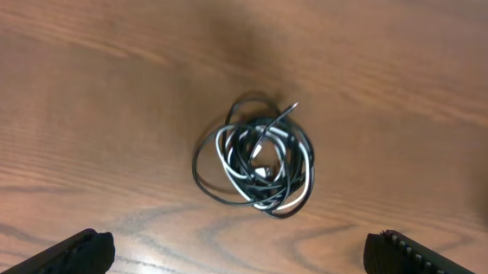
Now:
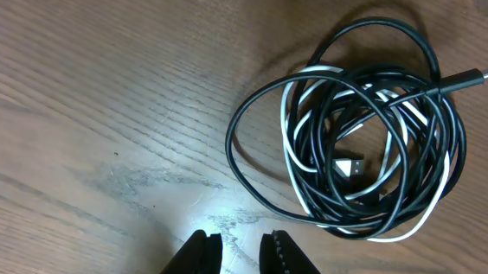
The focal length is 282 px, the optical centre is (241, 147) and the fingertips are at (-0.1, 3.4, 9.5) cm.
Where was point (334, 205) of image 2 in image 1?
[261, 190]
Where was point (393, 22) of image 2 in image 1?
[254, 98]
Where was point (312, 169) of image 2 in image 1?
[244, 176]
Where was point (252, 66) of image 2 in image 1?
[196, 134]
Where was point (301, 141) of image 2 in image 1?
[233, 164]
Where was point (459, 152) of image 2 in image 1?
[309, 145]
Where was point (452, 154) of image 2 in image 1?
[304, 144]
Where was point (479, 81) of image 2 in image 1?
[293, 108]
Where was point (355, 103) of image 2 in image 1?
[250, 136]
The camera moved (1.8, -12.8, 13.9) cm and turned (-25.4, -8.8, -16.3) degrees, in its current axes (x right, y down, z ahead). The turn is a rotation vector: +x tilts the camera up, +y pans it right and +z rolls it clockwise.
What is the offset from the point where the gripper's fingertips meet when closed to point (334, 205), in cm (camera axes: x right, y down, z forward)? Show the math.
Same point in image 1: (261, 190)
Lens distortion: small
Corrected for the turn = (261, 190) rotated by (25.4, 8.8, 16.3) degrees = (312, 74)
Shift in y = 74 − 205 = -131 px
Pixels from centre = 74 − 147 = -73 px
Depth = (focal length × move down − pixels from centre × move ahead) / shift = (282 × (-12.8) − (-73) × 13.9) / (-131) = (-3609.6 − (-1014.7)) / (-131) = -2594.9 / (-131) = 19.8 cm
Right of the camera = (x − centre x) × depth / focal length = (334 − 241) × 19.8 / 282 = 6.5 cm
Down from the camera = (y − centre y) × depth / focal length = (205 − 147) × 19.8 / 282 = 4.1 cm
From the fingertips = (right, down, depth) − fingertips = (6.5, 4.1, 19.8) − (-0.1, 3.4, 9.5) = (6.6, 0.7, 10.3) cm
Is that point where the fingertips would close? no
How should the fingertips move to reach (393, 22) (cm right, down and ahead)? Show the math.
Same point in image 1: (254, 98)
Lens distortion: small
Corrected for the turn = (254, 98) rotated by (25.4, 8.8, 16.3) degrees = (343, -39)
Shift in y = -39 − 22 = -61 px
Pixels from centre = -39 − 147 = -186 px
Depth = (focal length × move down − pixels from centre × move ahead) / shift = (282 × (-12.8) − (-186) × 13.9) / (-61) = (-3609.6 − (-2585.4)) / (-61) = -1024.2 / (-61) = 16.8 cm
Right of the camera = (x − centre x) × depth / focal length = (393 − 241) × 16.8 / 282 = 9.1 cm
Down from the camera = (y − centre y) × depth / focal length = (22 − 147) × 16.8 / 282 = -7.4 cm
From the fingertips = (right, down, depth) − fingertips = (9.1, -7.4, 16.8) − (-0.1, 3.4, 9.5) = (9.2, -10.8, 7.3) cm
Is that point where the fingertips would close? no
